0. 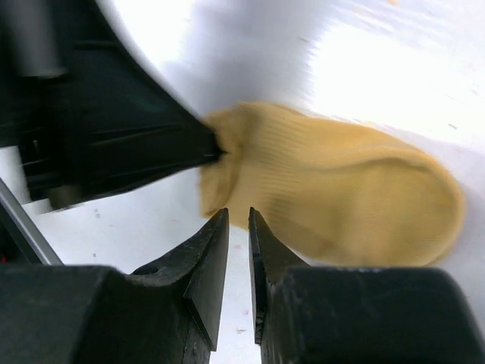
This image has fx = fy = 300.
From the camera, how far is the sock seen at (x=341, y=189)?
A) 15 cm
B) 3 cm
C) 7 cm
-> A
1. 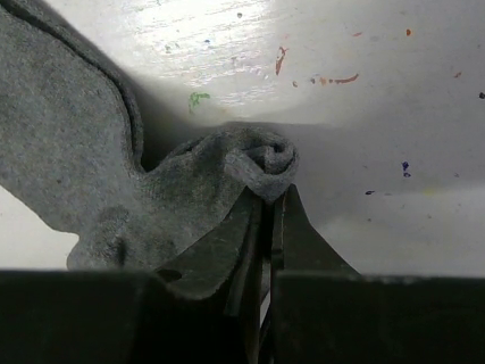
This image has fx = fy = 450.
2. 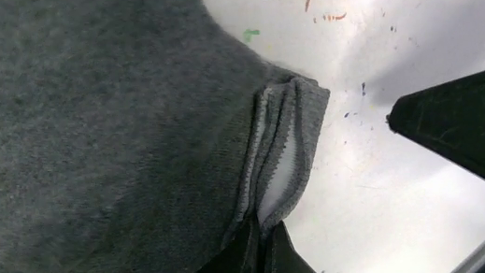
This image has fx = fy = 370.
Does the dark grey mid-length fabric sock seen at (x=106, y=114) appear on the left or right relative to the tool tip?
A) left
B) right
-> A
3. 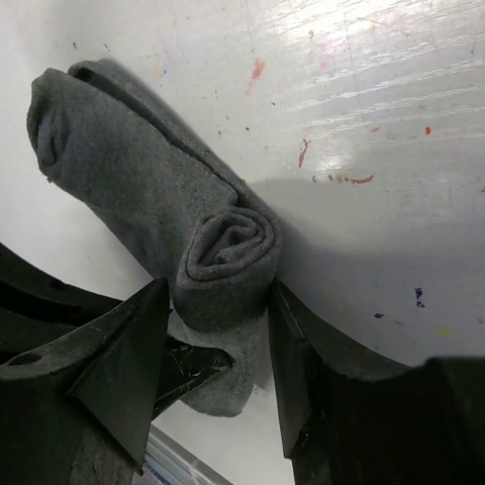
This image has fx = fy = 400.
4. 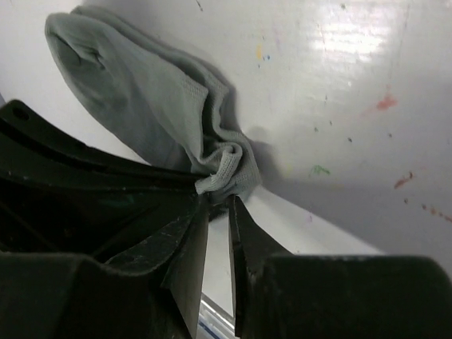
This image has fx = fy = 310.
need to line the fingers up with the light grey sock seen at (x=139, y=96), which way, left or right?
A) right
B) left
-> B
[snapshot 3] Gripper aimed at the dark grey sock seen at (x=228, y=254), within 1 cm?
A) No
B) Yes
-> A
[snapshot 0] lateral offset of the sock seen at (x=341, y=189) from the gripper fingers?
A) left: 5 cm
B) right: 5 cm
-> B
